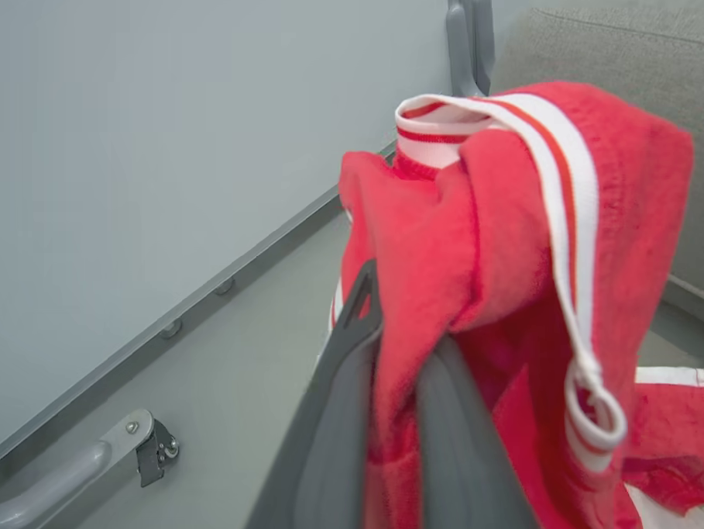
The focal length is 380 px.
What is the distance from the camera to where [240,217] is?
56.5cm

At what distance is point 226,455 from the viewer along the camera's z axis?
507 millimetres

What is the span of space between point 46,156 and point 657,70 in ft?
1.854

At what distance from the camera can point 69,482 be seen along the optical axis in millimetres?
448

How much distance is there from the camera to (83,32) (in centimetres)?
34.8

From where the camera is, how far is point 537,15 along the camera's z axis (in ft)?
1.136

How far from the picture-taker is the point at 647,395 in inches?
10.32

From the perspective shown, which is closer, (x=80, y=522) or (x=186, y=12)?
(x=186, y=12)

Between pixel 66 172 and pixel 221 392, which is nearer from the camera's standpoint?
pixel 66 172

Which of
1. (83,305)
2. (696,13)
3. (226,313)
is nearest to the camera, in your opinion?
(696,13)

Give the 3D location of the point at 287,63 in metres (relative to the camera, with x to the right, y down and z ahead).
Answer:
(-0.082, -0.261, 0.482)

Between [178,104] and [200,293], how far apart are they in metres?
0.279

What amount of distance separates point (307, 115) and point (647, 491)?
0.568 metres

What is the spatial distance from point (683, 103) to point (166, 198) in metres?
0.540

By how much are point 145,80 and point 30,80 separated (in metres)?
0.098

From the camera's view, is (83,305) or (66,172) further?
(83,305)

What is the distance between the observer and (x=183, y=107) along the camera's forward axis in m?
0.437

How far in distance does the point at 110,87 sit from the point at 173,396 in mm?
424

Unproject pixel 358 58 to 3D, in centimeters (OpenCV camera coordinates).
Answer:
(1.2, -30.4, 53.9)

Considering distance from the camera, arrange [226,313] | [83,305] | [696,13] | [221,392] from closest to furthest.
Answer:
[696,13], [83,305], [221,392], [226,313]

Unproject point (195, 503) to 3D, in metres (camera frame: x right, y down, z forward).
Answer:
(-0.192, 0.295, 0.484)

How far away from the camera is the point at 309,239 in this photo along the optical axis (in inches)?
27.38

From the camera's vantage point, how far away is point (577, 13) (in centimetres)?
31.4
